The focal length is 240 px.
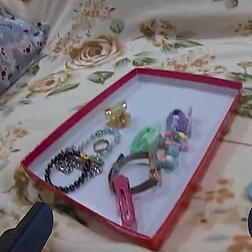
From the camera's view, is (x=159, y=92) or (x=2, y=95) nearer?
(x=159, y=92)

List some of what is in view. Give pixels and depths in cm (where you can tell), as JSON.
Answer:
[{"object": "red tray", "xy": [195, 129], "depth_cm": 31.5}, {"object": "watch", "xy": [144, 172]}, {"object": "bed", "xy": [220, 0], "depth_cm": 51.8}, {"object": "pink clip", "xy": [125, 199], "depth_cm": 22.7}]

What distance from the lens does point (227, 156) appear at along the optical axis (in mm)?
259

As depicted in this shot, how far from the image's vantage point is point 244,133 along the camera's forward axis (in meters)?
0.287

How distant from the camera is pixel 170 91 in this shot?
41.1 cm

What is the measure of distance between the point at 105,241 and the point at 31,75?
2.138ft

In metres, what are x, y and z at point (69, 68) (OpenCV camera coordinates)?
(-0.170, -0.171, 0.668)

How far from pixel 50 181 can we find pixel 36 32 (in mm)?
661

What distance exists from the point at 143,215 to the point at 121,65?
44.2 centimetres

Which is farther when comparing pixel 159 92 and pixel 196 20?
pixel 196 20

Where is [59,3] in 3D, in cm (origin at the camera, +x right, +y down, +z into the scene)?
(-23.6, -42.1, 70.7)

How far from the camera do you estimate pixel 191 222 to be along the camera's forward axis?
201 mm

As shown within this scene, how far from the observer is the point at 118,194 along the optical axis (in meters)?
0.234

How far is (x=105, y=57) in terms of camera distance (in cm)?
64.3

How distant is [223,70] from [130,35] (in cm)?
30.3

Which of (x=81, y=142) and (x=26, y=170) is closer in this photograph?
(x=26, y=170)

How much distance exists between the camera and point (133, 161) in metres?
0.290

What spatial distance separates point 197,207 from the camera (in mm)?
214
